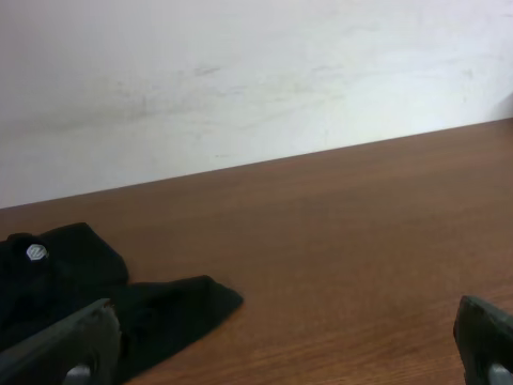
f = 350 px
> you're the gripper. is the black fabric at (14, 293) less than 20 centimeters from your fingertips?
No
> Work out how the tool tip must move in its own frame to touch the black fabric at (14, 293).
Left 25.5 centimeters; down 15.1 centimeters; forward 17.4 centimeters
